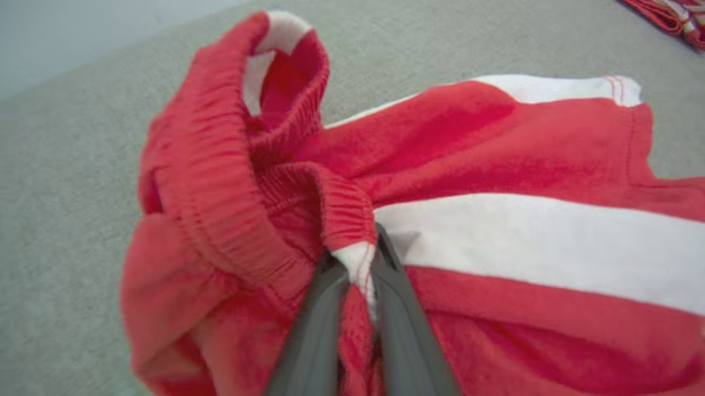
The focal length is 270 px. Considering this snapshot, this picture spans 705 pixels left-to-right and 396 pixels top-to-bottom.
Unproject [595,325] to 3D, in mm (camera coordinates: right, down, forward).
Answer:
(81, 38, 86)

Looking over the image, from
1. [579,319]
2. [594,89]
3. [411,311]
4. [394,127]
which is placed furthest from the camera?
[594,89]

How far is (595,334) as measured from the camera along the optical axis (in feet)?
0.278

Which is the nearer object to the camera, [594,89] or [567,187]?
[567,187]

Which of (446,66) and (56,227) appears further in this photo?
(446,66)

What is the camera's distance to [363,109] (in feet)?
0.466

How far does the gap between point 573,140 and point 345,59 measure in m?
0.130

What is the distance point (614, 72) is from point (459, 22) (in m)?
0.119

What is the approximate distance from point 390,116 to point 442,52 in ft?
0.308

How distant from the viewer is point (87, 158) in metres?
0.121

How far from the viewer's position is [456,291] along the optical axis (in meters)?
0.092

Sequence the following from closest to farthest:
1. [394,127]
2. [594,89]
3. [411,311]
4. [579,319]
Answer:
[411,311]
[579,319]
[394,127]
[594,89]

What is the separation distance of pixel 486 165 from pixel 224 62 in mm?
106

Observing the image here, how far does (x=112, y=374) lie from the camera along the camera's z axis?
8.4 centimetres

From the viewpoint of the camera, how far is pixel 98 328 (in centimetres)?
9.0

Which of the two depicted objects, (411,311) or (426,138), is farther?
(426,138)

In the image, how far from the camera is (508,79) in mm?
149

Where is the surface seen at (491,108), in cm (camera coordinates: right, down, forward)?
(6.7, -5.0, 12.9)

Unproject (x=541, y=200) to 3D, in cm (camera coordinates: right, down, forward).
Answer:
(7.6, -0.4, 10.6)

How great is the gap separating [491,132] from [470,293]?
0.261ft

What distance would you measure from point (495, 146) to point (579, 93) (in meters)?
0.081

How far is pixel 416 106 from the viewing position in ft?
0.385

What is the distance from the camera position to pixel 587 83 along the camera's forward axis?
0.501ft
